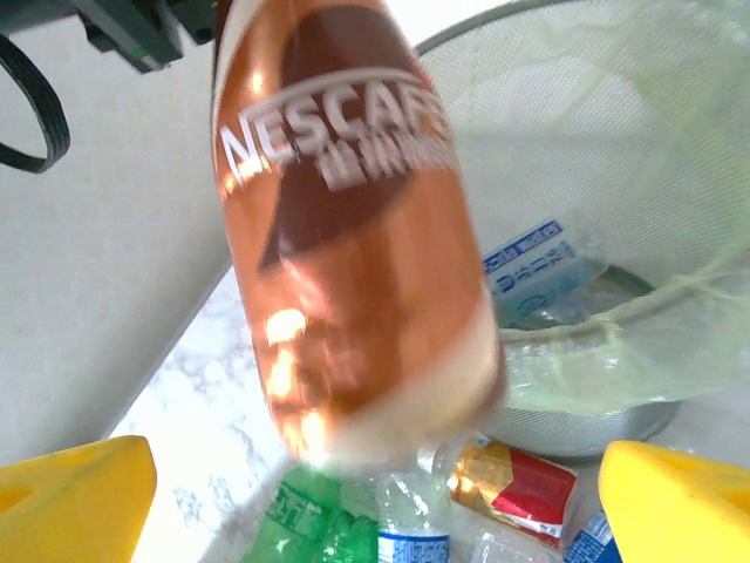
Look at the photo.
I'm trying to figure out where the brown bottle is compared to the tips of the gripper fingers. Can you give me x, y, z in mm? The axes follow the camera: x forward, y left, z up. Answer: (-9, 4, 47)
